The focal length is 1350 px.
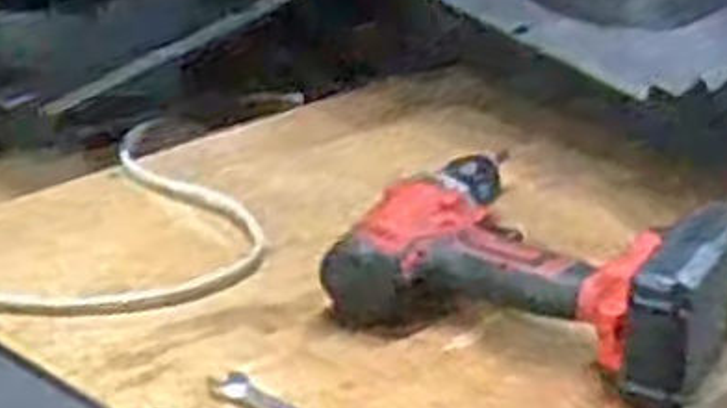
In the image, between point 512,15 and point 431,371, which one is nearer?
point 431,371

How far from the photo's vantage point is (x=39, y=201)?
874mm

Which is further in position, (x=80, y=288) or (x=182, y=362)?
(x=80, y=288)

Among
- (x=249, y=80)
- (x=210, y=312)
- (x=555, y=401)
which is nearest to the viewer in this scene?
(x=555, y=401)

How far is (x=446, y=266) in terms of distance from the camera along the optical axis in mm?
707

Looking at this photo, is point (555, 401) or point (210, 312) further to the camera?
point (210, 312)

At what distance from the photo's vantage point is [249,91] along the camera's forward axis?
107.1cm

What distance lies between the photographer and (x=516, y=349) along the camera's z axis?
27.95 inches

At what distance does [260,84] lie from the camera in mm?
1072

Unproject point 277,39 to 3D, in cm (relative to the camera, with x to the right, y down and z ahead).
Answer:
(-6.9, -13.0, 107.2)

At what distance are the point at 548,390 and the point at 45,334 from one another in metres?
0.267

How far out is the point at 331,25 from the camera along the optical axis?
3.571 ft

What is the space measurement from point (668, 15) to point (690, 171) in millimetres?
110

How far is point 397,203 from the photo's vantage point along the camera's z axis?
75.6 centimetres

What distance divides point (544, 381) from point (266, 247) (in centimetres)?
20.6

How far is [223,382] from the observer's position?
66.6cm

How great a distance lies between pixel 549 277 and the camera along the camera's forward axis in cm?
69.0

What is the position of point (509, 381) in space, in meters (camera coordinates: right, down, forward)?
(0.073, 0.089, 0.680)

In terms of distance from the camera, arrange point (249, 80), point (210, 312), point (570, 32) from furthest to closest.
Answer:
1. point (249, 80)
2. point (570, 32)
3. point (210, 312)

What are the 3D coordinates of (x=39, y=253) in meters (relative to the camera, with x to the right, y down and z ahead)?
(-0.192, 0.029, 0.792)

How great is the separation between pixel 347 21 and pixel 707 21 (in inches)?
12.63

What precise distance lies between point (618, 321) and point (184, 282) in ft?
0.839

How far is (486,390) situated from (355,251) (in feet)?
0.344
